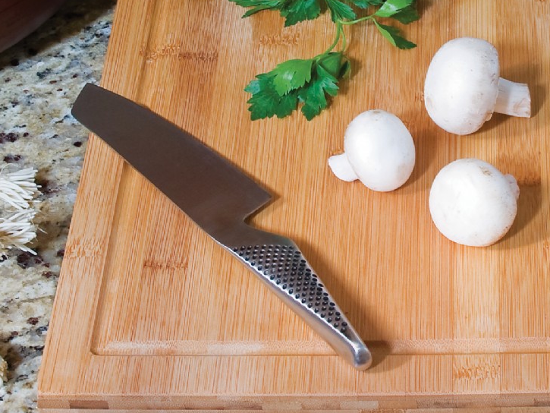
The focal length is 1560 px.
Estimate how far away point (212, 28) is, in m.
0.818
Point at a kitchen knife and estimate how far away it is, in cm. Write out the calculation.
Position in the image: (218, 206)
Endpoints: (86, 85), (370, 354)
Size in the image = √((370 − 86)² + (354 − 85)²) = 391 px
True size ≈ 18.7 cm
Distance = focal length × true size / size in the image = 1560 × 18.7 / 391 = 74.6 cm
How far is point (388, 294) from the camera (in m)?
0.717
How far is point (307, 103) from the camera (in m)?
0.777
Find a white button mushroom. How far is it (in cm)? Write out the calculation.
Position in the image: (470, 86)
Endpoints: (427, 70), (529, 110)
Size in the image = √((529 − 427)² + (110 − 70)²) = 110 px
True size ≈ 5.2 cm
Distance = focal length × true size / size in the image = 1560 × 5.2 / 110 = 73.7 cm
